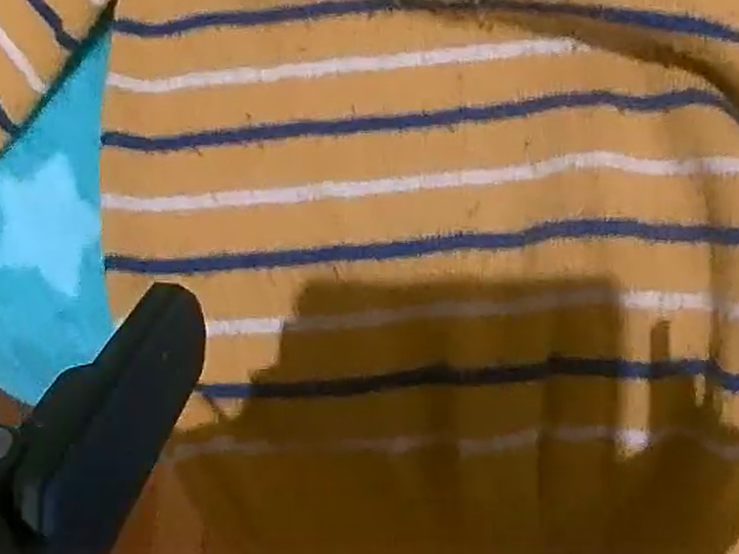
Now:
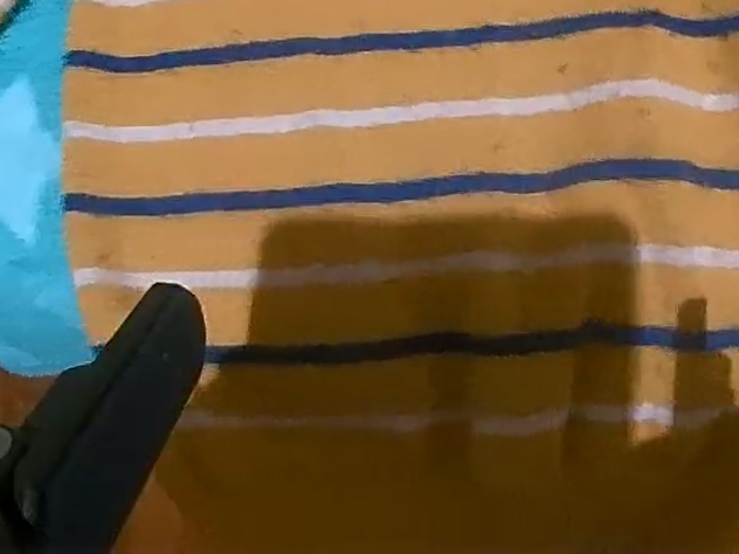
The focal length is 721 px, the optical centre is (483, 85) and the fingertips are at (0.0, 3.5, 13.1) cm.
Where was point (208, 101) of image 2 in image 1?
[228, 175]
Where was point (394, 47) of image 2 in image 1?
[384, 127]
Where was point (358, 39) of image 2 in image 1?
[353, 121]
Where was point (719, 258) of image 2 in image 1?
[663, 300]
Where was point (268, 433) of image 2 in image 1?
[283, 455]
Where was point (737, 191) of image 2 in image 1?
[678, 242]
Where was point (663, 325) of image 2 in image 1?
[617, 357]
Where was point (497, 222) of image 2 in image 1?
[472, 274]
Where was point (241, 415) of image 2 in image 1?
[260, 440]
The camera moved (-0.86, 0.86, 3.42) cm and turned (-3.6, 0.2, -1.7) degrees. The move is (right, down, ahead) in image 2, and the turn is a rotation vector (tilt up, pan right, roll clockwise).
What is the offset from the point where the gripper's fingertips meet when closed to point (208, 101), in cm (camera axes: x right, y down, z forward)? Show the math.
Same point in image 1: (228, 175)
Lens distortion: too large to triangulate
Estimated depth ≈ 19.0 cm
Right of the camera ≈ -7.6 cm
Down from the camera ≈ 0.4 cm
From the fingertips = (right, down, depth) − fingertips = (-7.6, 0.4, 19.0) − (0.0, 3.5, 13.1) = (-7.6, -3.1, 5.9) cm
Between the fingers? no
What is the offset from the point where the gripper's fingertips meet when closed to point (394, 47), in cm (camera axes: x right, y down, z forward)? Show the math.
Same point in image 1: (384, 127)
Lens distortion: small
Without the rotation = (384, 127) rotated by (3.6, -0.2, 1.7) degrees = (381, 79)
Shift in y = 79 − 47 = 32 px
Pixels from centre = 79 − 85 = -6 px
Depth = (focal length × move down − pixels from centre × move ahead) ÷ shift = (721 × 0.86 − (-6) × 3.42) ÷ 32 = (620.06 − (-20.52)) ÷ 32 = 640.58 ÷ 32 = 20.0 cm
Right of the camera = (x − centre x) × depth ÷ focal length = (394 − 483) × 20.0 ÷ 721 = -2.5 cm
Down from the camera = (y − centre y) × depth ÷ focal length = (47 − 85) × 20.0 ÷ 721 = -1.1 cm
From the fingertips = (right, down, depth) − fingertips = (-2.5, -1.1, 20.0) − (0.0, 3.5, 13.1) = (-2.5, -4.6, 6.9) cm
Between the fingers? no
